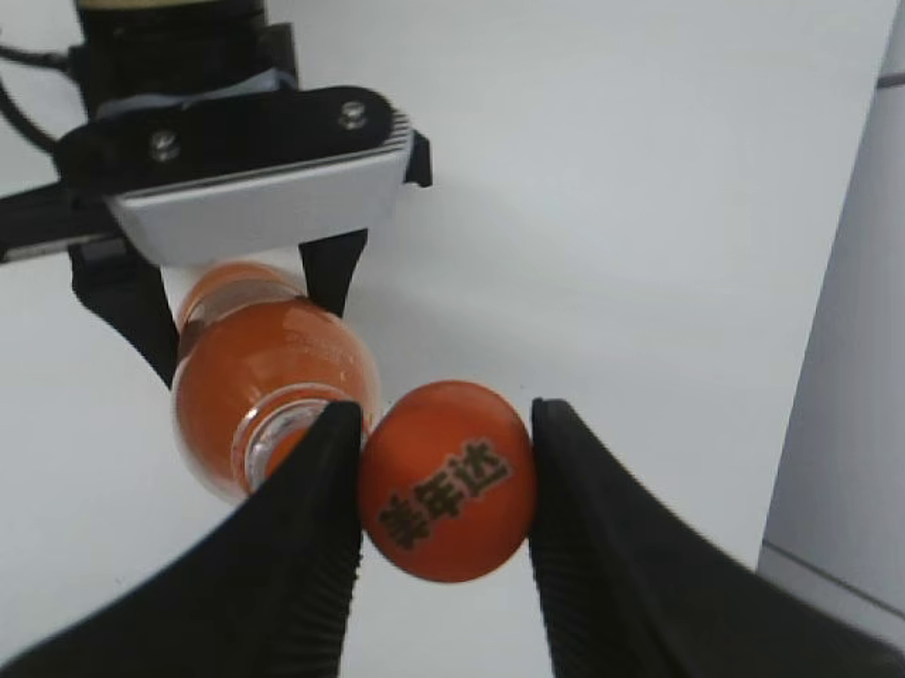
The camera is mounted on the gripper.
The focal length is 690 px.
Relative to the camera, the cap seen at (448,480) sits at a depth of 10.4 cm.
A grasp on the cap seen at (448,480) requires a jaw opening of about 2.7 cm.
